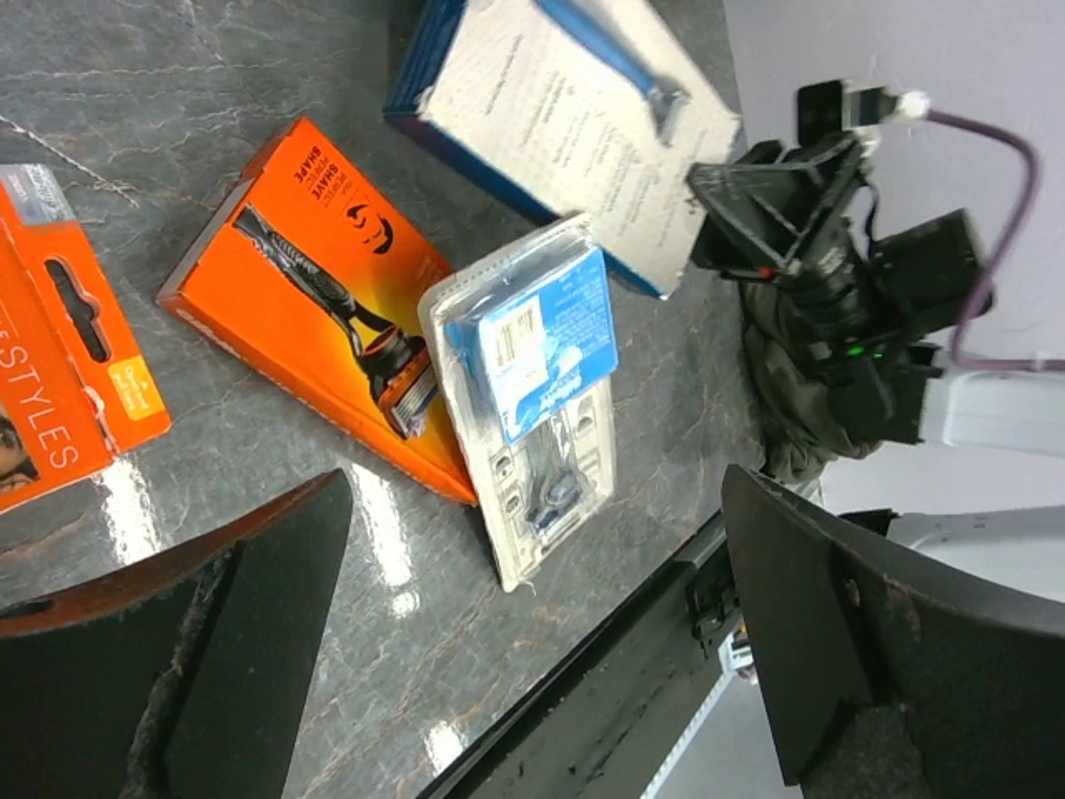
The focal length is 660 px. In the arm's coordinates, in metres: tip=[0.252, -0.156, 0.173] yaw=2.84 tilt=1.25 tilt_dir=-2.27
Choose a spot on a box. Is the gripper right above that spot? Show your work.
Box: at (496, 90)
Going straight down, the gripper lands at: (214, 501)
Gap right in the image ~ 0.055 m
Gap up in the image ~ 0.163 m
Image right, in the arm's axes = (cos(yaw), sin(yaw)) = (cos(2.84), sin(2.84)) = (-0.955, 0.297)
Image up, in the arm's axes = (-sin(yaw), cos(yaw)) = (-0.297, -0.955)
Move = gap right * image right + gap up * image up = 0.055 * (-0.955, 0.297) + 0.163 * (-0.297, -0.955) = (-0.101, -0.139) m
Target = tip + move = (0.252, -0.156) + (-0.101, -0.139) = (0.151, -0.295) m
Length of the move = sqrt((-0.101)**2 + (-0.139)**2) = 0.172 m
Lined up (within 0.02 m)? 0.172 >= 0.02, so no
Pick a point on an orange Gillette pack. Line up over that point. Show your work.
Orange Gillette pack: at (308, 273)
Going straight down, the gripper lands at: (214, 501)
Gap right in the image ~ 0.020 m
Gap up in the image ~ 0.093 m
Image right, in the arm's axes = (cos(yaw), sin(yaw)) = (cos(2.84), sin(2.84)) = (-0.955, 0.297)
Image up, in the arm's axes = (-sin(yaw), cos(yaw)) = (-0.297, -0.955)
Move = gap right * image right + gap up * image up = 0.020 * (-0.955, 0.297) + 0.093 * (-0.297, -0.955) = (-0.047, -0.083) m
Target = tip + move = (0.252, -0.156) + (-0.047, -0.083) = (0.205, -0.239) m
Length of the move = sqrt((-0.047)**2 + (-0.083)**2) = 0.095 m
Lined up before moving (within 0.02 m)? 0.095 >= 0.02, so no
